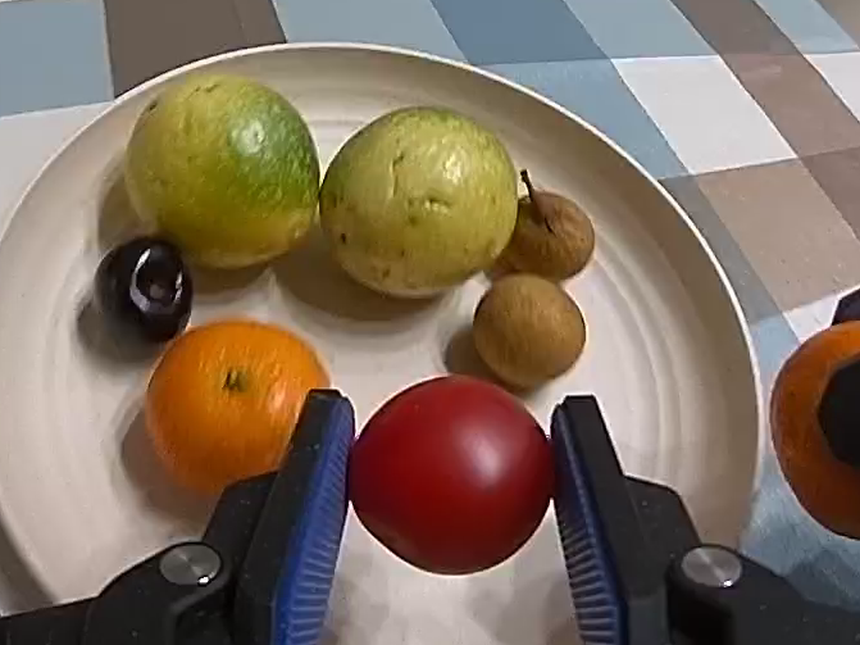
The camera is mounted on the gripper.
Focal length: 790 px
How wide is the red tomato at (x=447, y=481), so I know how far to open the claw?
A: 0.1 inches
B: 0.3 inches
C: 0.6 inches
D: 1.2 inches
D
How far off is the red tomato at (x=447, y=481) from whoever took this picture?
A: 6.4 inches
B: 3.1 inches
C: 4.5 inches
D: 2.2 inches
C
